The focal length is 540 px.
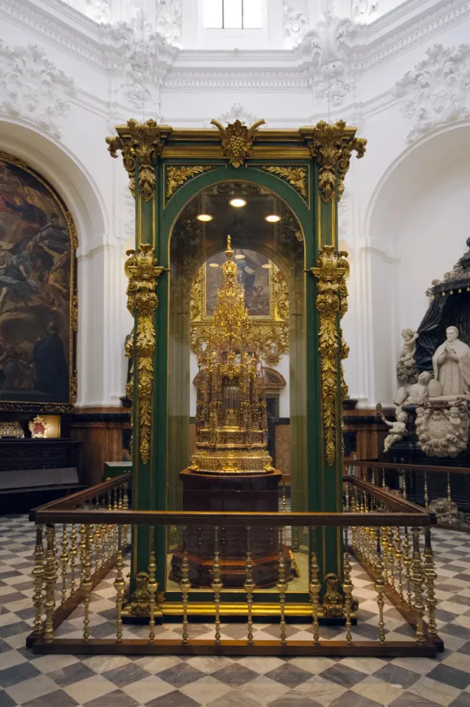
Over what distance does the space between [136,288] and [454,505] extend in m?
6.64

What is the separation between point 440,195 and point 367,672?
402 inches

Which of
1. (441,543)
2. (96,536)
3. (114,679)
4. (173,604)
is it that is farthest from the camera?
(441,543)

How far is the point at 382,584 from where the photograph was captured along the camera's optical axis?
3845 millimetres

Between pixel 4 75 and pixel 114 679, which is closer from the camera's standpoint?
pixel 114 679

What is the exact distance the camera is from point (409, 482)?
31.0 feet

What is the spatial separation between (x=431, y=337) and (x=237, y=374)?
6570 millimetres

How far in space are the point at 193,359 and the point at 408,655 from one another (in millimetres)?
3285

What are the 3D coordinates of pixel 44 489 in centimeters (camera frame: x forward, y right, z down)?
(967, -347, 248)

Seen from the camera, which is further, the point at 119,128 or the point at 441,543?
the point at 441,543

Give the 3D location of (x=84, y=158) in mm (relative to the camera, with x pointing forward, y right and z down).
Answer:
(11096, -3076, -4006)

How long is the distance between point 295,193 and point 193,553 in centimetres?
341

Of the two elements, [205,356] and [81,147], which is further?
[81,147]

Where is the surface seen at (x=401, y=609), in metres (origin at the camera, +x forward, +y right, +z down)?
(4.64, 1.45, 2.23)

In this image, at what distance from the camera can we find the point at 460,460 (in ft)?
29.0

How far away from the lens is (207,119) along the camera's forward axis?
12.1 metres

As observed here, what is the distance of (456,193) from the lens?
36.8ft

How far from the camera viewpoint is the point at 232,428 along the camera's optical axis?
5521 millimetres

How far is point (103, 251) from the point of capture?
11261mm

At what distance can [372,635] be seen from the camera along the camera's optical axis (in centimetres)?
416

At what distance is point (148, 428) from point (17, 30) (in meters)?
9.31

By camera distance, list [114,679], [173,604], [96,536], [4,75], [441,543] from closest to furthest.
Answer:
[114,679], [173,604], [96,536], [441,543], [4,75]

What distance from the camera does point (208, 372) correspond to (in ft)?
18.8
